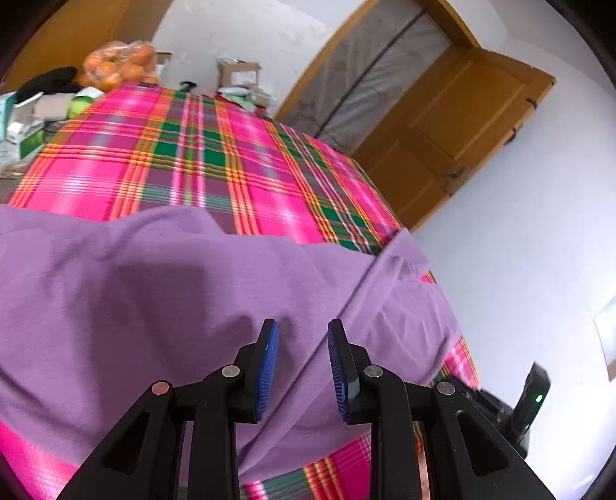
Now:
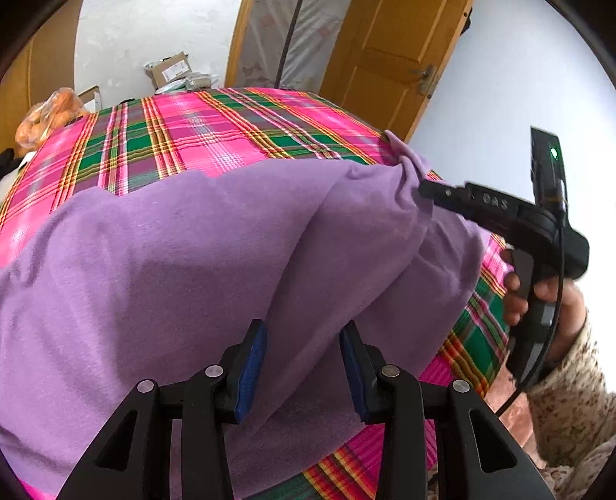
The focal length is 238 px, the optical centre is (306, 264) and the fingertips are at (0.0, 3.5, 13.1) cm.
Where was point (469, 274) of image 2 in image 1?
[432, 367]
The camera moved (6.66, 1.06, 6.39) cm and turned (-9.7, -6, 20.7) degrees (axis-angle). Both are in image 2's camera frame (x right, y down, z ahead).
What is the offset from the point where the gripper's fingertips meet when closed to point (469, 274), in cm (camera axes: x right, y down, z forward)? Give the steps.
Match in image 1: (432, 367)
Lens distortion: too large to triangulate
Depth ≈ 21.3 cm
Right of the camera ≈ 17.5 cm
Down from the camera ≈ 1.0 cm
Offset = (right, down, depth) - fingertips = (17.5, 1.0, 21.3) - (0.0, 3.5, 13.1) = (17.5, -2.5, 8.2) cm
Between the fingers? no
